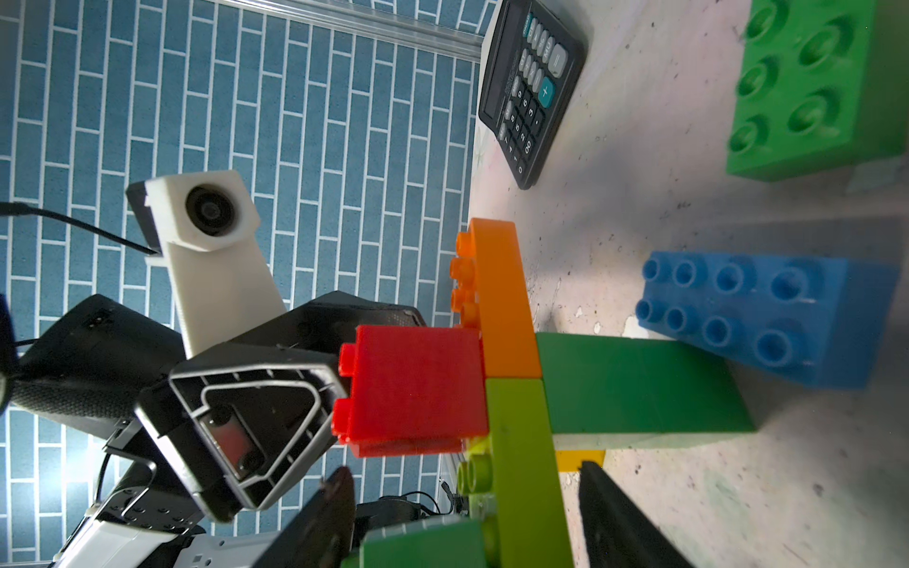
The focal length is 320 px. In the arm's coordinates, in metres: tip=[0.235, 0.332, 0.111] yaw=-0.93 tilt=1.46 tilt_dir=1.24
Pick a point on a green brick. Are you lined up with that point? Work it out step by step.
Green brick: pixel (639, 388)
Where the gripper would land, going straight down: (743, 480)
Error right in the image ~ 0.009 m (measured parallel to the ground, though from here the point appears left of the landing spot)
Error up in the image ~ 0.026 m
Image right, in the arm's axes = (cos(yaw), sin(yaw)) = (cos(-0.93), sin(-0.93)) = (0.598, -0.802)
Image up, in the arm's axes = (-sin(yaw), cos(yaw)) = (0.802, 0.598)
Move = error right * image right + error up * image up = 0.009 * (0.598, -0.802) + 0.026 * (0.802, 0.598) = (0.026, 0.008) m
New position = tip + move = (0.235, 0.332) + (0.026, 0.008) = (0.261, 0.340) m
Distance to move = sqrt(0.026**2 + 0.008**2) = 0.027 m
Lined up (within 0.02 m)? 0.027 >= 0.02, so no
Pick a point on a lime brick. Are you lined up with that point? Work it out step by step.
Lime brick: pixel (517, 442)
Where the gripper would land, going straight down: (743, 480)
Error right in the image ~ 0.012 m (measured parallel to the ground, though from here the point appears left of the landing spot)
Error up in the image ~ 0.007 m
Image right, in the arm's axes = (cos(yaw), sin(yaw)) = (cos(-0.93), sin(-0.93)) = (0.598, -0.802)
Image up, in the arm's axes = (-sin(yaw), cos(yaw)) = (0.802, 0.598)
Move = error right * image right + error up * image up = 0.012 * (0.598, -0.802) + 0.007 * (0.802, 0.598) = (0.013, -0.005) m
New position = tip + move = (0.235, 0.332) + (0.013, -0.005) = (0.248, 0.327) m
Distance to move = sqrt(0.013**2 + (-0.005)**2) = 0.014 m
Lined up (within 0.02 m)? 0.014 < 0.02, so yes
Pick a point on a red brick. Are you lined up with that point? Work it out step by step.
Red brick: pixel (413, 388)
Where the gripper would land, going straight down: (743, 480)
Error right in the image ~ 0.009 m (measured parallel to the ground, though from here the point appears left of the landing spot)
Error up in the image ~ 0.021 m
Image right, in the arm's axes = (cos(yaw), sin(yaw)) = (cos(-0.93), sin(-0.93)) = (0.598, -0.802)
Image up, in the arm's axes = (-sin(yaw), cos(yaw)) = (0.802, 0.598)
Move = error right * image right + error up * image up = 0.009 * (0.598, -0.802) + 0.021 * (0.802, 0.598) = (0.022, 0.005) m
New position = tip + move = (0.235, 0.332) + (0.022, 0.005) = (0.257, 0.337) m
Distance to move = sqrt(0.022**2 + 0.005**2) = 0.023 m
Lined up (within 0.02 m)? 0.023 >= 0.02, so no
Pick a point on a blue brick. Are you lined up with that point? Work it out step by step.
Blue brick: pixel (767, 318)
Where the gripper would land, going straight down: (743, 480)
Error right in the image ~ 0.039 m
Error up in the image ~ 0.038 m
Image right, in the arm's axes = (cos(yaw), sin(yaw)) = (cos(-0.93), sin(-0.93)) = (0.598, -0.802)
Image up, in the arm's axes = (-sin(yaw), cos(yaw)) = (0.802, 0.598)
Move = error right * image right + error up * image up = 0.039 * (0.598, -0.802) + 0.038 * (0.802, 0.598) = (0.054, -0.009) m
New position = tip + move = (0.235, 0.332) + (0.054, -0.009) = (0.289, 0.323) m
Distance to move = sqrt(0.054**2 + (-0.009)**2) = 0.055 m
Lined up (within 0.02 m)? 0.055 >= 0.02, so no
